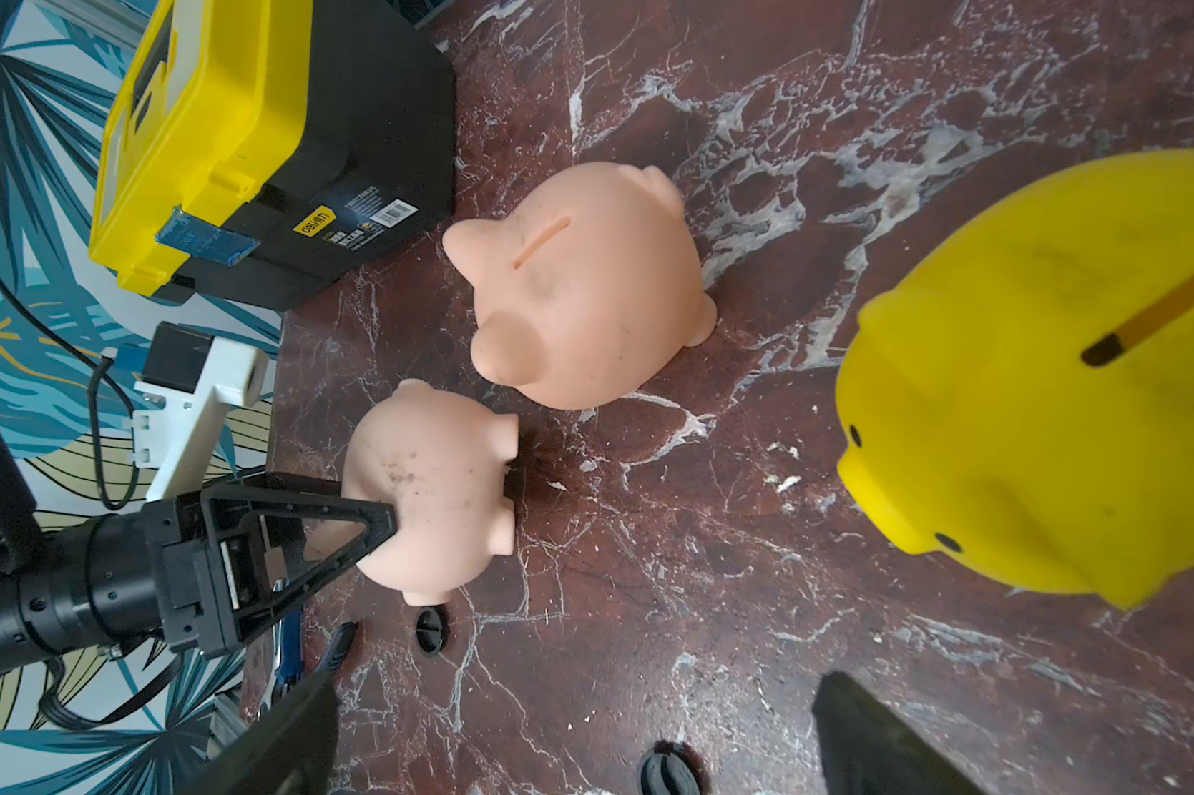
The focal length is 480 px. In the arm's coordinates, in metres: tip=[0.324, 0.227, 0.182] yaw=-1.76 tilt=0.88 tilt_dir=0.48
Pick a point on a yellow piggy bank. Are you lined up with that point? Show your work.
Yellow piggy bank: at (1054, 379)
Where the gripper would land if it went straight down: (789, 596)
Offset right in the image: about 0.084 m
Offset up in the image: about 0.062 m
Image right, in the arm's axes = (cos(yaw), sin(yaw)) = (cos(-1.76), sin(-1.76)) = (-0.188, -0.982)
Image up, in the arm's axes = (-sin(yaw), cos(yaw)) = (0.982, -0.188)
Move = offset right * image right + offset up * image up = 0.084 * (-0.188, -0.982) + 0.062 * (0.982, -0.188) = (0.045, -0.094) m
New position = tip + move = (0.324, 0.227) + (0.045, -0.094) = (0.369, 0.133) m
Length of the move = sqrt(0.045^2 + (-0.094)^2) = 0.104 m
Lined up (within 0.02 m)? 0.104 >= 0.02, so no
